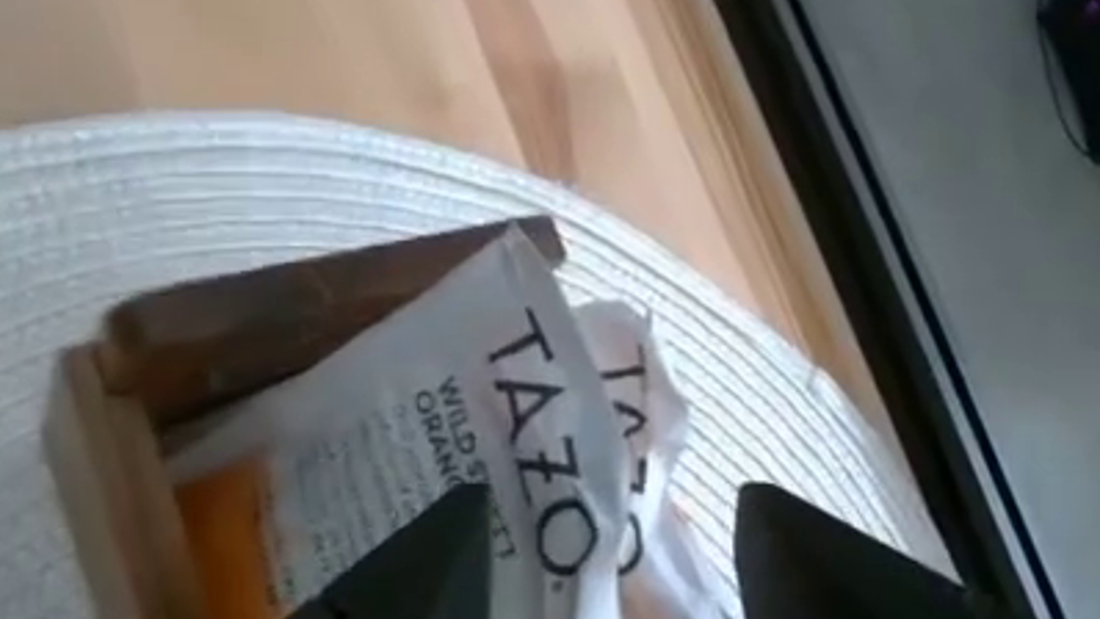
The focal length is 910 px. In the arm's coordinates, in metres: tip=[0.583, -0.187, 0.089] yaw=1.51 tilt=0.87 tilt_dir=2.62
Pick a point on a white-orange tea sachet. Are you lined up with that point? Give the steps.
White-orange tea sachet: at (432, 462)
Where the gripper would land if lowered straight down: (634, 520)
Error right in the image ≈ -0.022 m
Error up in the image ≈ 0.008 m
Image right, in the arm's axes = (cos(yaw), sin(yaw)) = (cos(1.51), sin(1.51)) = (0.061, 0.998)
Image up, in the arm's axes = (-sin(yaw), cos(yaw)) = (-0.998, 0.061)
Move = error right × image right + error up × image up = -0.022 × (0.061, 0.998) + 0.008 × (-0.998, 0.061) = (-0.009, -0.021) m
New position = tip + move = (0.583, -0.187) + (-0.009, -0.021) = (0.574, -0.208) m
Length of the move = √((-0.009)² + (-0.021)²) = 0.023 m
Lined up (within 0.02 m)? 0.023 ≥ 0.02, so no
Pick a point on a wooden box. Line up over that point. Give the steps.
Wooden box: at (131, 487)
Where the gripper would land if lowered straight down: (634, 520)
Error right in the image ≈ -0.054 m
Error up in the image ≈ 0.005 m
Image right, in the arm's axes = (cos(yaw), sin(yaw)) = (cos(1.51), sin(1.51)) = (0.061, 0.998)
Image up, in the arm's axes = (-sin(yaw), cos(yaw)) = (-0.998, 0.061)
Move = error right × image right + error up × image up = -0.054 × (0.061, 0.998) + 0.005 × (-0.998, 0.061) = (-0.008, -0.054) m
New position = tip + move = (0.583, -0.187) + (-0.008, -0.054) = (0.575, -0.241) m
Length of the move = √((-0.008)² + (-0.054)²) = 0.055 m
Lined up before moving (within 0.02 m)? 0.055 ≥ 0.02, so no
